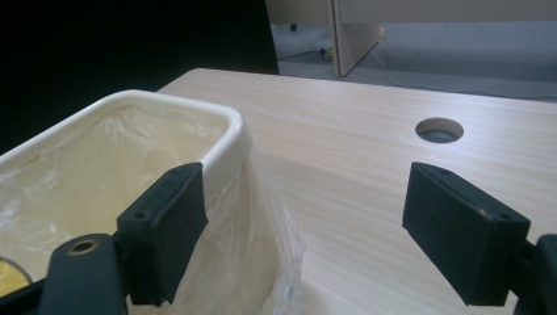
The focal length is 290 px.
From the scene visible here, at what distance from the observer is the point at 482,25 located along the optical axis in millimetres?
1894

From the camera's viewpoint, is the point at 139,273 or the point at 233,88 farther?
the point at 233,88

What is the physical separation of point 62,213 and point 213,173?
0.161m

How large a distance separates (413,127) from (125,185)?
318 millimetres

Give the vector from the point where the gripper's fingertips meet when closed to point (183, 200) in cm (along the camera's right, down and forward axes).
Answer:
(-3.5, 0.3, -3.2)

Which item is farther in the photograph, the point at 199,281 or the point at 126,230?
the point at 199,281

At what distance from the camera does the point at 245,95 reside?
507 millimetres

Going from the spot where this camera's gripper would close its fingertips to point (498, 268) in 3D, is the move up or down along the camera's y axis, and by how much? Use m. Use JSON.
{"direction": "down", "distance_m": 0.018}

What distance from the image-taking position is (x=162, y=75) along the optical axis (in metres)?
1.038

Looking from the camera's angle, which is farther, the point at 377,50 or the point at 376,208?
the point at 377,50

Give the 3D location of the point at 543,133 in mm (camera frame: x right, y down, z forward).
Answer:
(276, -27, 294)

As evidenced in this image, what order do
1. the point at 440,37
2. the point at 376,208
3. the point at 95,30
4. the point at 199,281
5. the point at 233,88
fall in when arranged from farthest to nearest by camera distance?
the point at 440,37
the point at 95,30
the point at 233,88
the point at 376,208
the point at 199,281

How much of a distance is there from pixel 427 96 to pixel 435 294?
0.272 meters

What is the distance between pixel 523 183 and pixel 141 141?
33.9 cm

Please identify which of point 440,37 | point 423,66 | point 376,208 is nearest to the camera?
point 376,208

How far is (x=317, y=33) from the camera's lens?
2455mm

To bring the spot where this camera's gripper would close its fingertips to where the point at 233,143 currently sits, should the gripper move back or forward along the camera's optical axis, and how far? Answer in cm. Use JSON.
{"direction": "forward", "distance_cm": 4.3}

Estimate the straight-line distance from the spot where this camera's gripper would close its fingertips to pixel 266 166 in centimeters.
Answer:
24.4

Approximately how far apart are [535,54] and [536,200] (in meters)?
1.814

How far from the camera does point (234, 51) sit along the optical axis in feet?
4.677

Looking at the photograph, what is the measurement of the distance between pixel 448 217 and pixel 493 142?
11.39 inches

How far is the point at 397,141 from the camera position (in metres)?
0.334

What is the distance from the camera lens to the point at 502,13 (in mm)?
1203

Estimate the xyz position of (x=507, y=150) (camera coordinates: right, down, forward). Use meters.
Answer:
(0.235, -0.009, 0.288)

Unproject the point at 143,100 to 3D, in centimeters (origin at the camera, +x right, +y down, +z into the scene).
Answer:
(-10.7, -4.7, 22.7)

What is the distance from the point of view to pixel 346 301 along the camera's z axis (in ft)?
0.711

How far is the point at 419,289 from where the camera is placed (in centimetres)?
21.1
